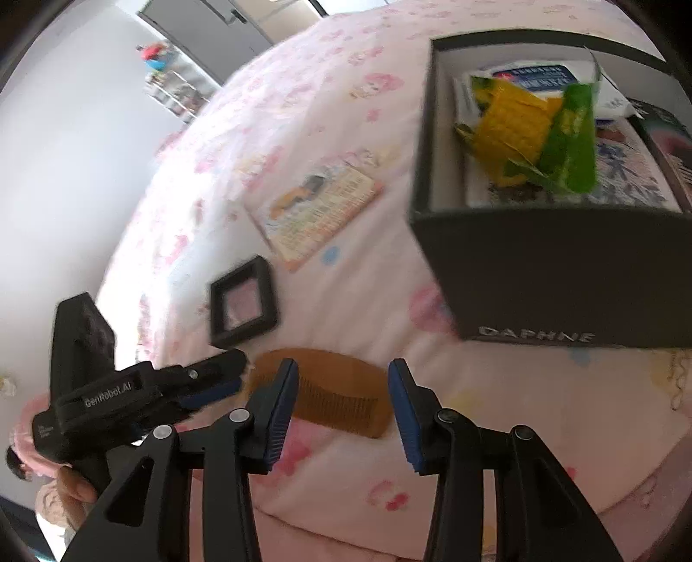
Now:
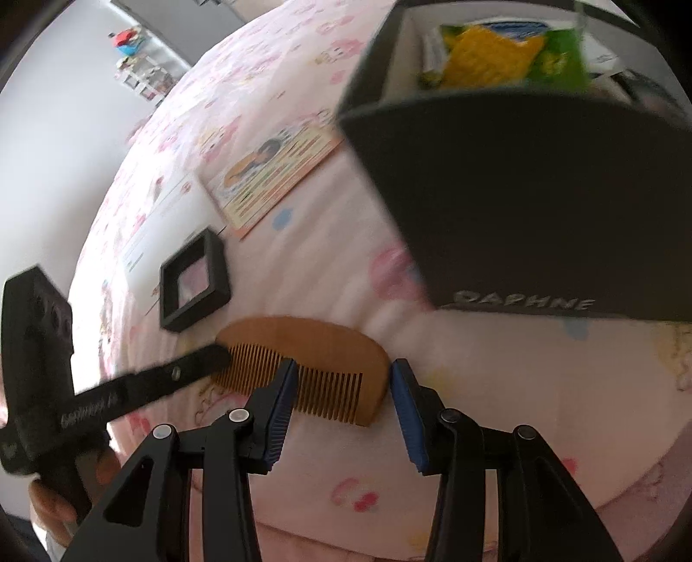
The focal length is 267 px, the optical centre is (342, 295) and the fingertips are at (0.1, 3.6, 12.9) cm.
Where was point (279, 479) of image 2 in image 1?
[317, 484]
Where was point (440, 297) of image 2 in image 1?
[466, 331]
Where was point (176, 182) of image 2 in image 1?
[220, 207]
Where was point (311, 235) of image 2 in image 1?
[357, 273]
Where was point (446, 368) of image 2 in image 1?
[470, 390]
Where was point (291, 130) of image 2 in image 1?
[335, 169]
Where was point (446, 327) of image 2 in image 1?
[472, 356]
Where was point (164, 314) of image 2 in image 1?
[213, 333]
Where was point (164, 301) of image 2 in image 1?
[214, 321]
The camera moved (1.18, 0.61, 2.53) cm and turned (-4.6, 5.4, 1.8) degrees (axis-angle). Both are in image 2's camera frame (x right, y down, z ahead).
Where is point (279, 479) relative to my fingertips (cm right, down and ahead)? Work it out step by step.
In image 1: (317, 484)
Lens distortion: too large to triangulate
Depth ≈ 12.4 cm
Right of the camera ≈ -3.6 cm
Down from the camera ≈ 10.6 cm
From the fingertips = (right, down, depth) - fingertips = (-3.6, 10.6, 12.4) - (0.1, 3.6, 12.9) = (-3.7, 7.0, -0.5) cm
Between the fingers? no
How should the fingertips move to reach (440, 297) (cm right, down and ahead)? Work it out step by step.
In image 1: (466, 331)
Lens distortion: small
With the camera's turn undone = (466, 331) rotated by (4.6, -5.4, -1.8) degrees = (437, 305)
Disparity in y = 305 - 297 = 8 px, too small to triangulate
Depth ≈ 11.3 cm
Right of the camera ≈ 4.3 cm
Down from the camera ≈ 0.1 cm
From the fingertips = (right, down, depth) - fingertips = (4.3, 0.1, 11.3) - (0.1, 3.6, 12.9) = (4.2, -3.5, -1.6) cm
Between the fingers? no
